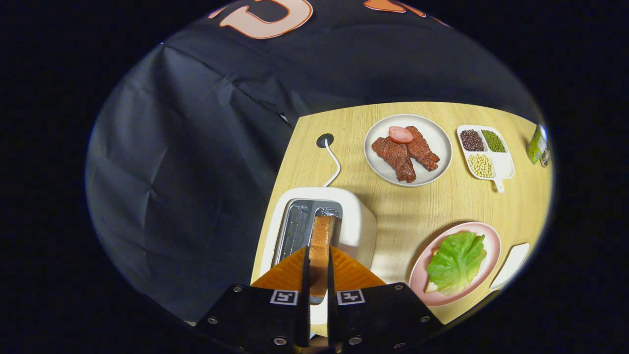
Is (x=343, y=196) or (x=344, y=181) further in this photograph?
(x=344, y=181)

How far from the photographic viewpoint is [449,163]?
23.7 cm

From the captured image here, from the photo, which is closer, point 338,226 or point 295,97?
point 338,226

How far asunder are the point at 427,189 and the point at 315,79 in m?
0.572

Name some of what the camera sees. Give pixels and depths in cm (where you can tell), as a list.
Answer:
- table (442,201): 24.4 cm
- leafy greens (457,260)
- toaster (354,226): 15.0 cm

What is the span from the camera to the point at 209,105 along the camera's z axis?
1.659 ft

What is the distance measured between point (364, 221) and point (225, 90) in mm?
779

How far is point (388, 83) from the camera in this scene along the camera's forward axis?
0.408 meters

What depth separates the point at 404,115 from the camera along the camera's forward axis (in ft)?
1.068

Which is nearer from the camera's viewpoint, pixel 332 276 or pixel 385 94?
pixel 332 276

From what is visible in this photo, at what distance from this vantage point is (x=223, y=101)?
535mm

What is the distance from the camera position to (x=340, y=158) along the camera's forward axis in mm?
400

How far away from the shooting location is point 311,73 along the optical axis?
1.538 ft

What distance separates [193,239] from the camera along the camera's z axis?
0.527m

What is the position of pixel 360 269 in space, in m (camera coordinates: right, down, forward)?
(0.030, 0.071, 0.098)

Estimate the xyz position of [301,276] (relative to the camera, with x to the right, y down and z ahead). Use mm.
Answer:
(-12, 72, 92)

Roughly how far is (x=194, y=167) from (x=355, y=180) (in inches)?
25.19

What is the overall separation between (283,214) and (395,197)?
221 mm
